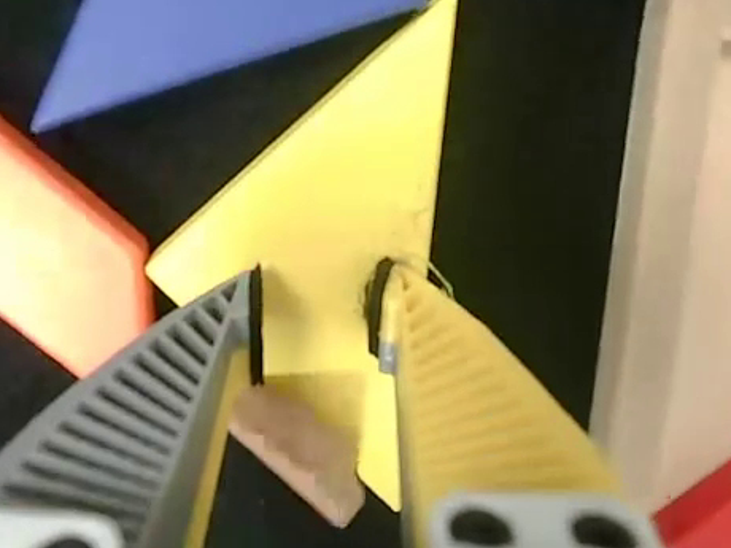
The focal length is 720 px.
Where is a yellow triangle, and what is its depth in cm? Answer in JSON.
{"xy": [334, 200], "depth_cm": 12.5}
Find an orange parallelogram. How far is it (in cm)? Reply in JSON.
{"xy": [30, 242], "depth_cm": 12.0}
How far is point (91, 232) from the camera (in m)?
0.119
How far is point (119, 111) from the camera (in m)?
0.125
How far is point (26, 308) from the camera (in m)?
0.123
